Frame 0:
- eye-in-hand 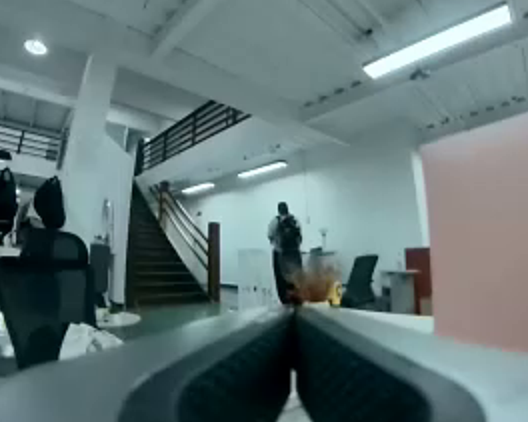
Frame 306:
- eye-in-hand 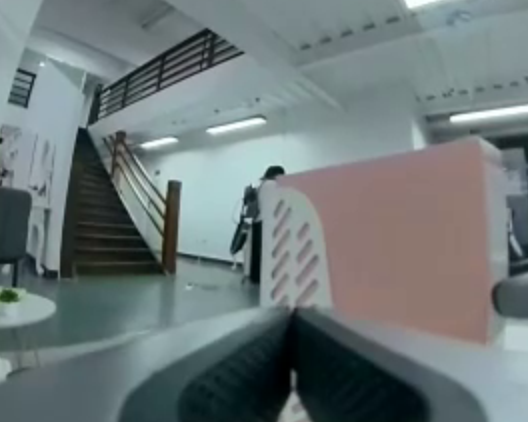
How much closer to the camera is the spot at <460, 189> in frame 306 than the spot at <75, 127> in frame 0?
1.28 m
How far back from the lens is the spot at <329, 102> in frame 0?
3.28 m
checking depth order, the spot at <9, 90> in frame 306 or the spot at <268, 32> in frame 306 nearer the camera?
The spot at <9, 90> in frame 306
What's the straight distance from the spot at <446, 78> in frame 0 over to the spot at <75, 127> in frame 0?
3.54 m
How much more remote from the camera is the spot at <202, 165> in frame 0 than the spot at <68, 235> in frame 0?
4.17 m
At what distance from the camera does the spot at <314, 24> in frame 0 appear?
2.14 m
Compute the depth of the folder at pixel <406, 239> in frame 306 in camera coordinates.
0.23 m
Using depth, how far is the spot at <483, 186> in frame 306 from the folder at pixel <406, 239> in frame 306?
0.07 m
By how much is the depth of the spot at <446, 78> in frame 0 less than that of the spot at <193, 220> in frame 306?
2.16 m
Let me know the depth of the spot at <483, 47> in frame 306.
2.33 m
